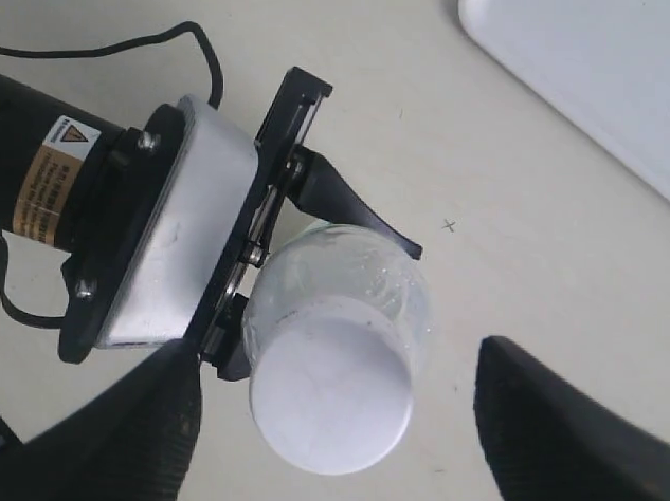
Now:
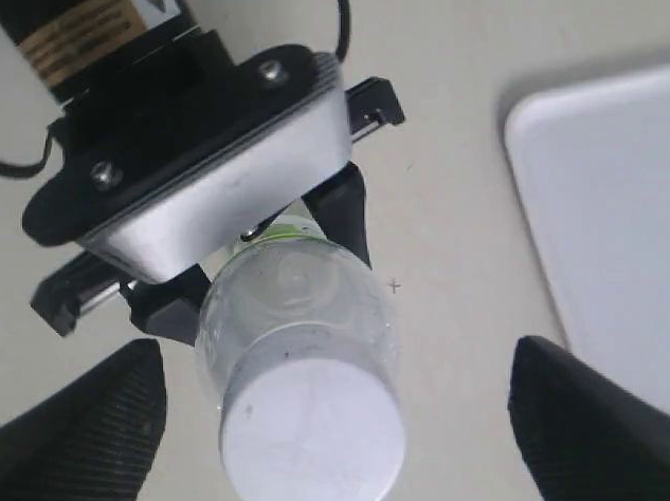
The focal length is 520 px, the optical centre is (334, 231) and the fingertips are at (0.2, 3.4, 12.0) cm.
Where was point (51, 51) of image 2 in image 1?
[32, 220]
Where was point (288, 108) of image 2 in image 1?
[175, 159]
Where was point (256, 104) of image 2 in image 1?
[152, 171]
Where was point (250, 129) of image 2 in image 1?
[158, 195]
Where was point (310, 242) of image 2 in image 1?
[310, 235]
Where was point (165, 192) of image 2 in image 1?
[128, 277]
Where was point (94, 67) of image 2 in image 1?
[65, 210]
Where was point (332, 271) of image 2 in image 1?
[330, 250]
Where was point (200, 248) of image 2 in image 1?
[187, 301]
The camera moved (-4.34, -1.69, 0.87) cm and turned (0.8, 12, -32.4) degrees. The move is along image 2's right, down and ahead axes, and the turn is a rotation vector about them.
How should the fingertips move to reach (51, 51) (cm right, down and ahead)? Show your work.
In image 1: (32, 220)
Lens distortion: small
Corrected for the turn = (32, 220) rotated by (-0.8, -12, 32.4) degrees = (-66, 8)
Shift in x = -66 - 51 = -117 px
Pixels from centre = -66 - 334 = -400 px
Depth = (focal length · move right - pixels from centre · move ahead) / shift = (520 · (-4.34) - (-400) · 0.87) / (-117) = (-2256.8 - (-348)) / (-117) = -1908.8 / (-117) = 16.3 cm
Right of the camera = (x - centre x) · depth / focal length = (51 - 334) · 16.3 / 520 = -8.9 cm
Down from the camera = (y - centre y) · depth / focal length = (51 - 231) · 16.3 / 520 = -5.6 cm
Offset = (right, down, depth) - fingertips = (-8.9, -5.6, 16.3) - (0.2, 3.4, 12.0) = (-9.1, -9.0, 4.3) cm
Between the fingers? no
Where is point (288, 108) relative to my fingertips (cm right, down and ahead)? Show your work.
In image 1: (175, 159)
Lens distortion: small
Corrected for the turn = (175, 159) rotated by (-0.8, -12, 32.4) degrees = (122, 50)
Shift in x = 122 - 288 = -166 px
Pixels from centre = 122 - 334 = -212 px
Depth = (focal length · move right - pixels from centre · move ahead) / shift = (520 · (-4.34) - (-212) · 0.87) / (-166) = (-2256.8 - (-184.44)) / (-166) = -2072.36 / (-166) = 12.5 cm
Right of the camera = (x - centre x) · depth / focal length = (288 - 334) · 12.5 / 520 = -1.1 cm
Down from the camera = (y - centre y) · depth / focal length = (108 - 231) · 12.5 / 520 = -3.0 cm
Offset = (right, down, depth) - fingertips = (-1.1, -3.0, 12.5) - (0.2, 3.4, 12.0) = (-1.3, -6.4, 0.5) cm
Between the fingers? no
